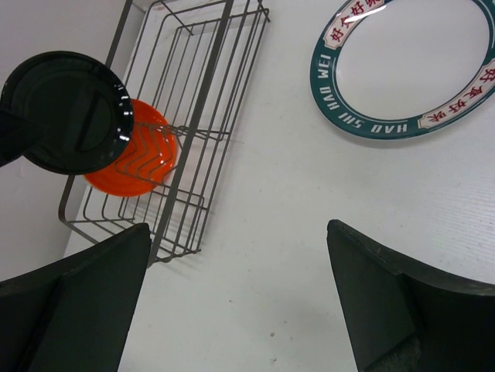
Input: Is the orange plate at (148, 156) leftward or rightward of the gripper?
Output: left
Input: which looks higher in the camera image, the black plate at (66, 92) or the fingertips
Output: the black plate at (66, 92)
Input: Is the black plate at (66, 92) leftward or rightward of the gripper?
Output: left
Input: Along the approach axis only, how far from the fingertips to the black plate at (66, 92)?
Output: 24.7 cm
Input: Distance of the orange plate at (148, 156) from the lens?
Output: 49.5 cm
